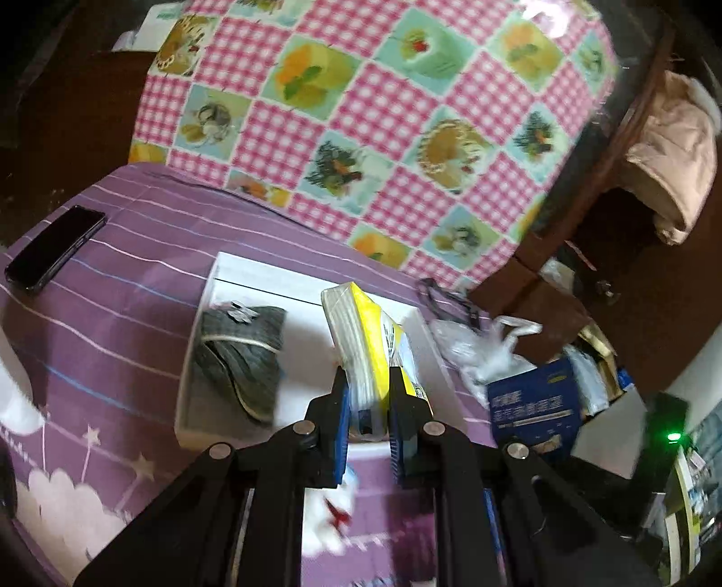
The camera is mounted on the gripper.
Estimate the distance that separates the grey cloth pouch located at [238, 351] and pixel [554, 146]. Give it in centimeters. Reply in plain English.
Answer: Taking depth into account, the grey cloth pouch located at [238, 351] and pixel [554, 146] are 55.5 cm apart.
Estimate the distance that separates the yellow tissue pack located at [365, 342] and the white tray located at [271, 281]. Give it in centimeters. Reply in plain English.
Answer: Taking depth into account, the yellow tissue pack located at [365, 342] and the white tray located at [271, 281] are 22.1 cm apart.
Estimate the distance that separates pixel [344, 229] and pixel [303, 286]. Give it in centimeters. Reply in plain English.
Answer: Taking depth into account, pixel [344, 229] and pixel [303, 286] are 20.1 cm apart.
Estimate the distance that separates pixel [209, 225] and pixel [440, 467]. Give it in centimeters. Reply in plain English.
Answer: Taking depth into account, pixel [209, 225] and pixel [440, 467] are 39.8 cm apart.
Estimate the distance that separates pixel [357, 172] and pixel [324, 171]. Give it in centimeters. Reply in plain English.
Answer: Taking depth into account, pixel [357, 172] and pixel [324, 171] are 5.3 cm apart.
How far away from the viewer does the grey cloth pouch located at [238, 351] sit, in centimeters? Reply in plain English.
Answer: The grey cloth pouch located at [238, 351] appears at a camera distance of 18.2 cm.
